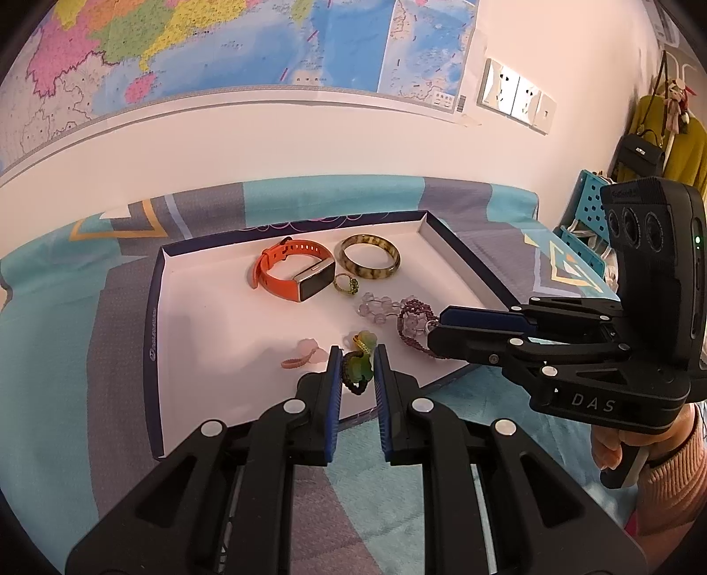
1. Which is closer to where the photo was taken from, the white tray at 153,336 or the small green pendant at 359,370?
small green pendant
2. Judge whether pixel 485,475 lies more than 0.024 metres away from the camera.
Yes.
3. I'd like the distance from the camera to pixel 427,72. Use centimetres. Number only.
27.0
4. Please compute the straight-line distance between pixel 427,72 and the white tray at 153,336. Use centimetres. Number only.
41.4
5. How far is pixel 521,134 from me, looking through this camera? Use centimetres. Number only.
39.9
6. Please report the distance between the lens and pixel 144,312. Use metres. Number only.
0.182
